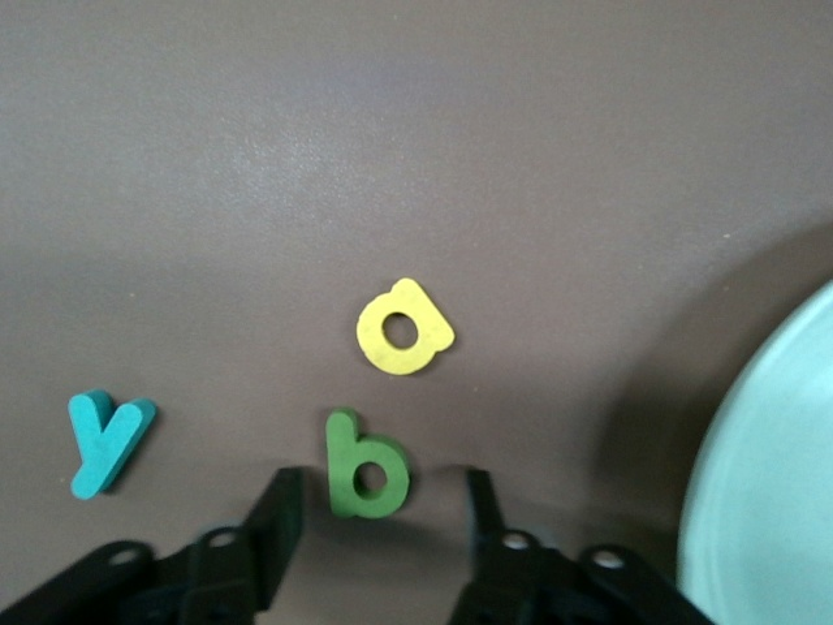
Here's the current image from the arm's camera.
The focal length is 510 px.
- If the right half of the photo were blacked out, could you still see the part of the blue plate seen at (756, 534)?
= no
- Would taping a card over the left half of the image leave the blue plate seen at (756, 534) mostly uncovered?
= yes
